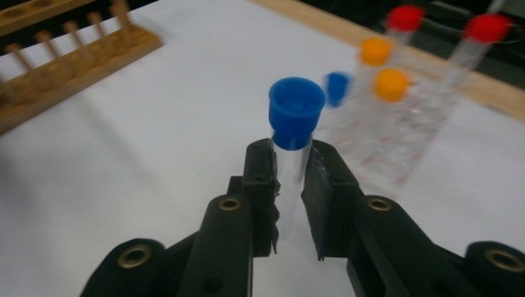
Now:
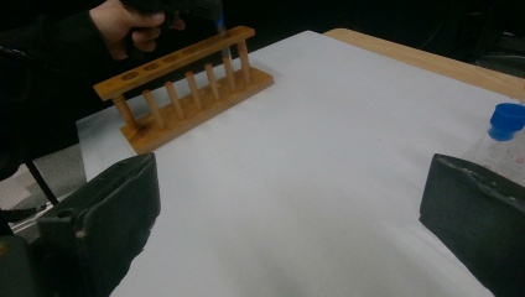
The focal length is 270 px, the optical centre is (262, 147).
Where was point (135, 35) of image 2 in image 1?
out of view
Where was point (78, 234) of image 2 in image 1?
on the gripper
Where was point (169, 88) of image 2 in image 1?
[18, 55]
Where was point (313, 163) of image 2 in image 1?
[197, 132]
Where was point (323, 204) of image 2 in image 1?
[203, 174]
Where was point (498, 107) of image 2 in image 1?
[330, 77]
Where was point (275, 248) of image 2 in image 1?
[151, 223]
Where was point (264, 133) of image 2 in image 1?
[148, 102]
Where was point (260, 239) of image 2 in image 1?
[136, 217]
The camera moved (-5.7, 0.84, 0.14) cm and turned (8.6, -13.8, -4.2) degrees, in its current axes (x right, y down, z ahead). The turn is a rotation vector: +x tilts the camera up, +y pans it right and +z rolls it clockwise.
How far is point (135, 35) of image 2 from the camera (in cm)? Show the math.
Match in image 1: out of view, so can't triangulate
Estimated depth ≈ 36.7 cm
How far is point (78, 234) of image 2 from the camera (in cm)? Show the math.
Match in image 1: it moves with the camera, so can't triangulate
Estimated depth ≈ 5.5 cm
